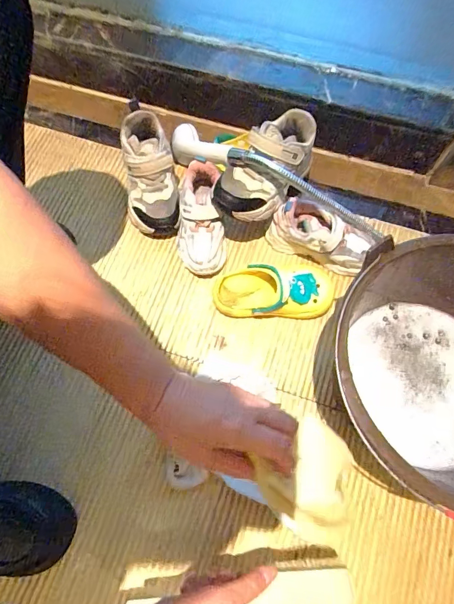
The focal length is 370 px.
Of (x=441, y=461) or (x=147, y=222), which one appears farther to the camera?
(x=147, y=222)

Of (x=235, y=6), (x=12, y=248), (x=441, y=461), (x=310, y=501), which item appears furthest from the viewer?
(x=235, y=6)

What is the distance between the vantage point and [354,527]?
1.529ft

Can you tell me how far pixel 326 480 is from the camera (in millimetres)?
340

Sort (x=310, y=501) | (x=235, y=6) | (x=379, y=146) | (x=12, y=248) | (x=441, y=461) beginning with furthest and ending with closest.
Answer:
(x=379, y=146)
(x=235, y=6)
(x=441, y=461)
(x=310, y=501)
(x=12, y=248)

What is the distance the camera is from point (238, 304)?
1.789 feet

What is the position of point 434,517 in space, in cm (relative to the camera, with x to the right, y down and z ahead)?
(26.5, 27.5, 46.5)

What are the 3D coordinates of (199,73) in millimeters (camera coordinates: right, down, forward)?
(-46, -382, 610)

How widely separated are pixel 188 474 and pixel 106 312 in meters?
0.300

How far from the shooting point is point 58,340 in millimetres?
285

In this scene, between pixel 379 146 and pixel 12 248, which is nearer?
pixel 12 248

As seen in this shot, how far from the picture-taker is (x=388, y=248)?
38.5 cm

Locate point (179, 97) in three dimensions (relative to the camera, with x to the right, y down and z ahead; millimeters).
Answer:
(-88, -380, 678)

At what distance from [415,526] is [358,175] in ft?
1.797

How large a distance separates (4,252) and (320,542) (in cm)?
47.1

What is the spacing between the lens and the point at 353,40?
1.730 feet

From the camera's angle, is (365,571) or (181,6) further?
(181,6)

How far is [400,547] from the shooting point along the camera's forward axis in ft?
1.515

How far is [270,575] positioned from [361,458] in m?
0.196

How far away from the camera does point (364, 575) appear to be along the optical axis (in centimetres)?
45.3

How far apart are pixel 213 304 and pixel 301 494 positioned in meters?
0.305

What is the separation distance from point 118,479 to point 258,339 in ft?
0.888

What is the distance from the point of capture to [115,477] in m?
0.490
